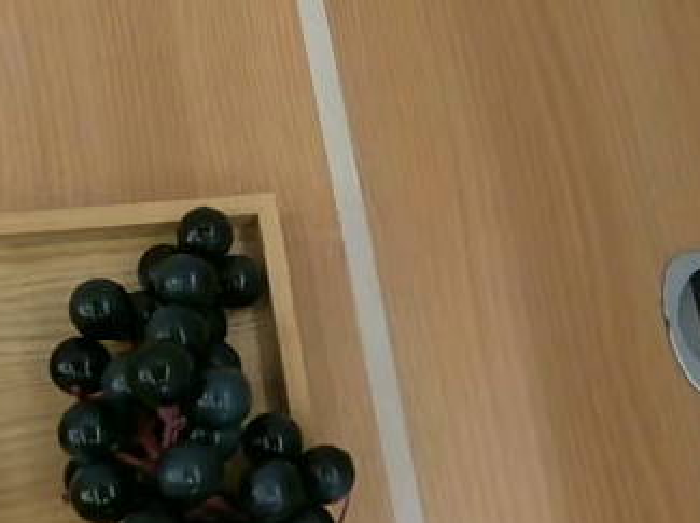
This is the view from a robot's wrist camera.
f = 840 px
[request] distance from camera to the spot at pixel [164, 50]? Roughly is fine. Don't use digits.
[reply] thirty-seven centimetres
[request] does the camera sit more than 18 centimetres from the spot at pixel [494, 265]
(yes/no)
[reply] yes
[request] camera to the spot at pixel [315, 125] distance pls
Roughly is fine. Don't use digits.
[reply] thirty-seven centimetres
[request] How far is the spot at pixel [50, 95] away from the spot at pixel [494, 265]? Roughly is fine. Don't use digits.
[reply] twenty centimetres
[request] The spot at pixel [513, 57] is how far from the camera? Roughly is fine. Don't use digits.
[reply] forty centimetres
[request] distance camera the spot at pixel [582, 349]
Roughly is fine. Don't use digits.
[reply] thirty-seven centimetres
